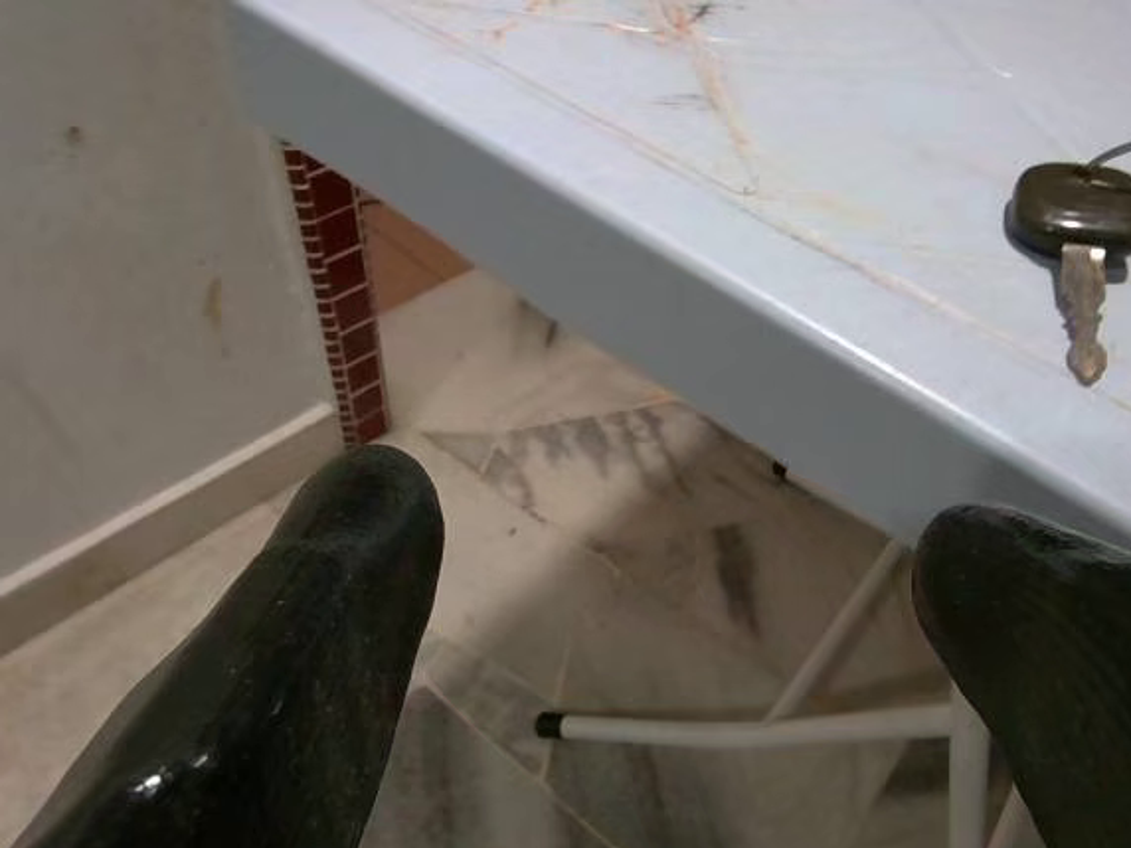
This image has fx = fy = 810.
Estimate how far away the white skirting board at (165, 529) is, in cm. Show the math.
Actual size ≈ 6.9 cm
Edge pixels: (146, 498), (177, 549)
Size in the image = √((177 − 146)² + (549 − 498)²) = 60 px
Distance from the camera = focal length × actual size ÷ size in the image = 810 × 6.9 ÷ 60 = 93.2 cm
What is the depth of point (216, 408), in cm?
86.5
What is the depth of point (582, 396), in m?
1.13
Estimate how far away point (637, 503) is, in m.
1.03
